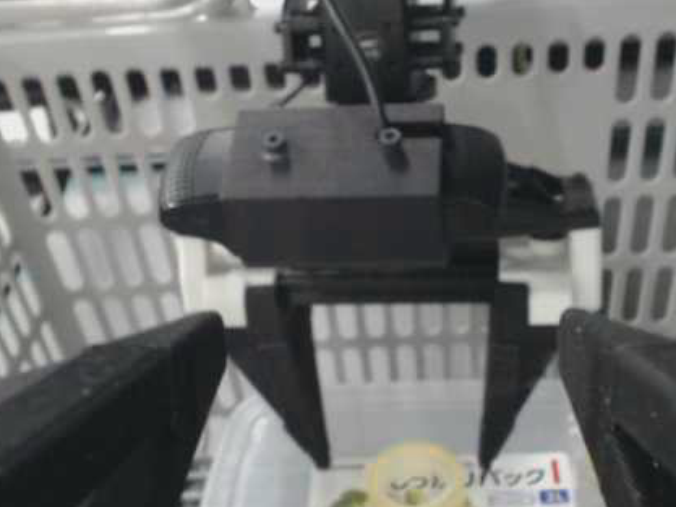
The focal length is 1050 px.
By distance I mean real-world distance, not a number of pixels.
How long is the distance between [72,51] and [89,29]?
0.036 feet

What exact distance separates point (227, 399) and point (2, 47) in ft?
0.635

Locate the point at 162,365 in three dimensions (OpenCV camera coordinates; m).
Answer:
(-0.021, 0.013, 0.127)

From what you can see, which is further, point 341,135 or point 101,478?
point 341,135

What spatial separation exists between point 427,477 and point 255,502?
0.233 ft

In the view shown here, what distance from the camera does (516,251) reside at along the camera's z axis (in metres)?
0.305

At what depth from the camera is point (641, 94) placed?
0.438m

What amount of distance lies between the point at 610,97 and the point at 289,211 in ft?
0.725

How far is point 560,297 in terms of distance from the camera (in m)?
0.302

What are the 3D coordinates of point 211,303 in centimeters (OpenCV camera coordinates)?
(-3.7, 1.5, 31.4)

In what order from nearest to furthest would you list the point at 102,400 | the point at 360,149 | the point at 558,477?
the point at 102,400
the point at 360,149
the point at 558,477

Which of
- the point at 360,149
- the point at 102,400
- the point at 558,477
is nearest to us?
the point at 102,400

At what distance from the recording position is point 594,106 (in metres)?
0.442

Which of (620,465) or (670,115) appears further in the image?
(670,115)

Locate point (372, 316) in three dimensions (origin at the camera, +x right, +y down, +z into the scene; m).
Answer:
(0.016, 0.030, 0.502)

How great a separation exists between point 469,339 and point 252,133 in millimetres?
248

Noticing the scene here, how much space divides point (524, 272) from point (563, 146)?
0.535 feet

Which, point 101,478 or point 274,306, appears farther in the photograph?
point 274,306

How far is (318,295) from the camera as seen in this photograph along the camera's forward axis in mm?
315

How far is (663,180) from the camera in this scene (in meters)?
0.459

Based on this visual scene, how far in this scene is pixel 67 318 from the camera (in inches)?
19.53

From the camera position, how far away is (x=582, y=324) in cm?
14.3

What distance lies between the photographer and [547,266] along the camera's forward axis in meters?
0.303
